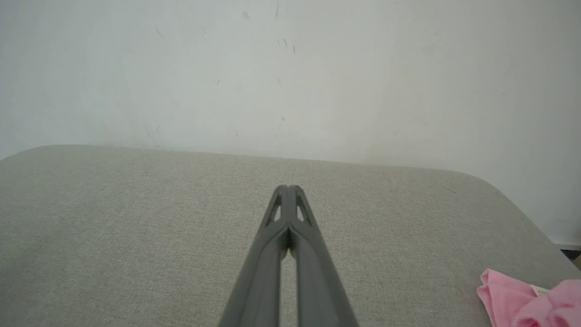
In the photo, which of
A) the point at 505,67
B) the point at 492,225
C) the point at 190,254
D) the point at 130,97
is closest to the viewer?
the point at 190,254

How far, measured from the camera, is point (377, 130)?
53.6 centimetres

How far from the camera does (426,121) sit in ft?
1.664

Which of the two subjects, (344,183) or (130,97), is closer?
(344,183)

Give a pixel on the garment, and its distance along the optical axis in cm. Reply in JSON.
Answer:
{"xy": [524, 301], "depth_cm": 20.5}

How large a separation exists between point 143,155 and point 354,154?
481mm

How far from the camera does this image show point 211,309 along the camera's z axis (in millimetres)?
205

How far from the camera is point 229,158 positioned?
463 mm

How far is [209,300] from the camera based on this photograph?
0.690 feet

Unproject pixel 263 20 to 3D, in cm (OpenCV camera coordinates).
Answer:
(-5.3, -28.2, 44.3)

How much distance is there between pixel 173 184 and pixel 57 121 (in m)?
0.633

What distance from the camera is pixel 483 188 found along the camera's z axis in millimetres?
411

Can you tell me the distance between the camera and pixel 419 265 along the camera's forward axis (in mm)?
249

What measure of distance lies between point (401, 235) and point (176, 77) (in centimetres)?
56.6

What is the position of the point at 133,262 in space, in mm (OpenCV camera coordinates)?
(-169, 107, 239)

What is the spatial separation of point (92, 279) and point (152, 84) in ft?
1.569

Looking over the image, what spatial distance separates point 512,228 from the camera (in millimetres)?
314

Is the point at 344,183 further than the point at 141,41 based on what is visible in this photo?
No
